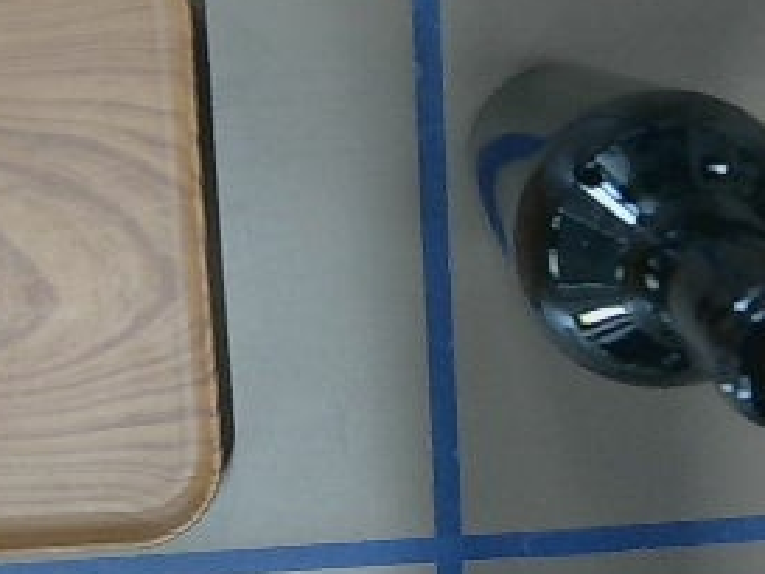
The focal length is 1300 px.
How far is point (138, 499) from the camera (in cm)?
48.6
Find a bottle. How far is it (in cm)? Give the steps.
Location: (648, 211)
Endpoints: (640, 384), (730, 104)
Span in pixels = √((730 - 640)² + (384 - 104)²) = 294 px
True span ≈ 7.0 cm
Depth = focal length · true span / span in pixels = 1300 · 7.0 / 294 = 31.0 cm
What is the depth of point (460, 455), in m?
0.48
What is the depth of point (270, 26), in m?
0.46
